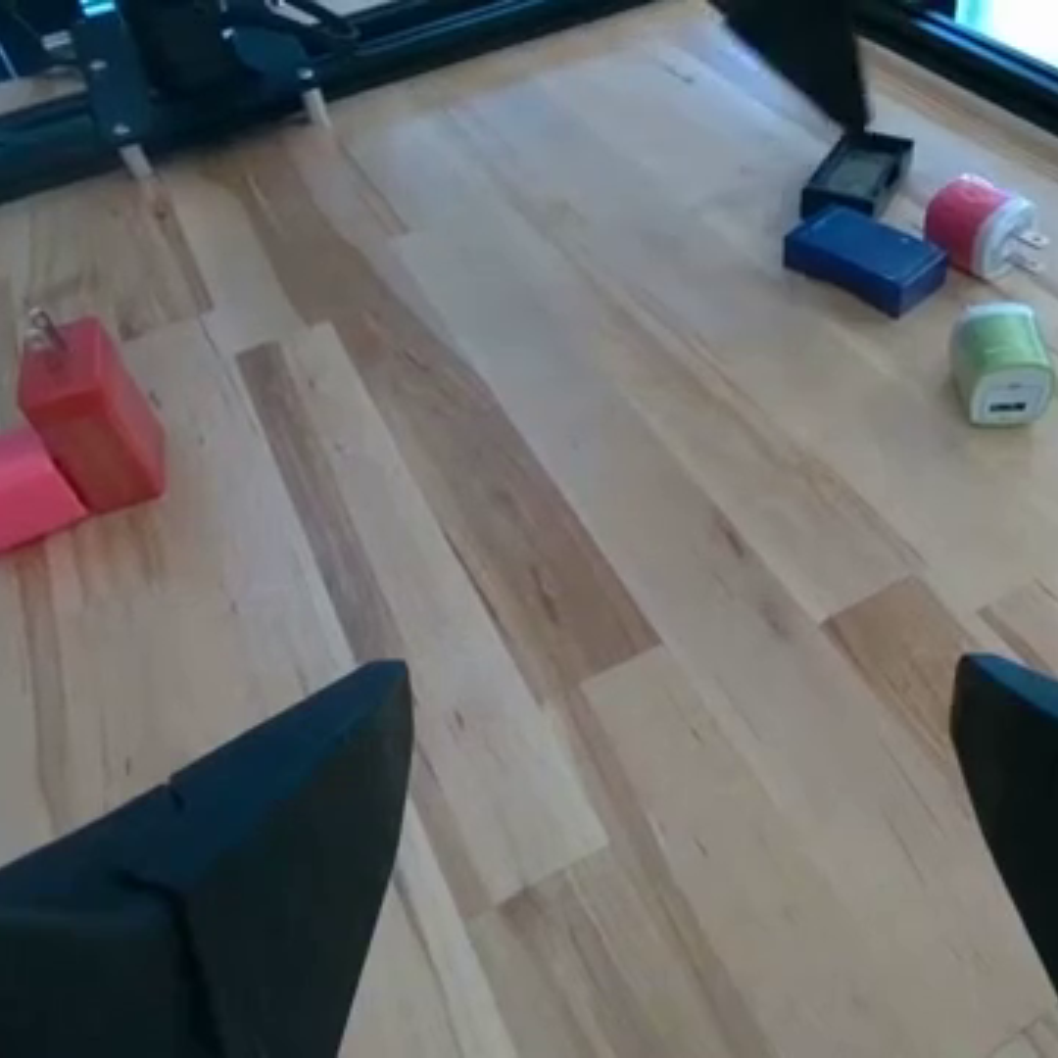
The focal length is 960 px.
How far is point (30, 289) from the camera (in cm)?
47.2
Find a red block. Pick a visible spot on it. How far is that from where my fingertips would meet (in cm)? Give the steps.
Where the fingertips would meet: at (707, 687), depth ≈ 10.9 cm
Red block: at (80, 398), depth ≈ 32.6 cm
Ahead = object depth - fingertip depth = 32.6 - 10.9 = 21.7 cm
Right of the fingertips ≈ -19.5 cm
Down from the fingertips ≈ -6.2 cm
Distance = sqrt(ahead^2 + right^2 + down^2) = sqrt(21.7^2 + (-19.5)^2 + (-6.2)^2) = 29.8 cm
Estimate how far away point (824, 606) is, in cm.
30.1
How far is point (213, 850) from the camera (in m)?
0.06
